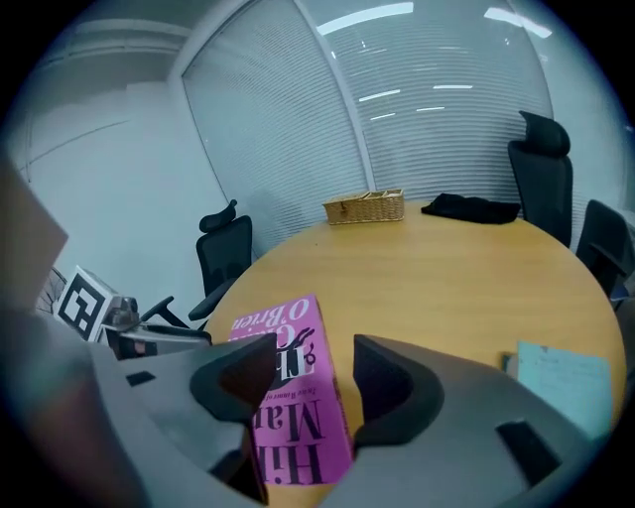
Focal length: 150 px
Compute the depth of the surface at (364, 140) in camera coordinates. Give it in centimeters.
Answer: 54.5
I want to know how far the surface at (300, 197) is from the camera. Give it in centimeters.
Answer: 83.2
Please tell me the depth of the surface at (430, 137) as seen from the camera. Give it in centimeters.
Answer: 43.6
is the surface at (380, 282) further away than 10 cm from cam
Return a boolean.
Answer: true
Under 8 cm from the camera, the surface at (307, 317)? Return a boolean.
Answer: false
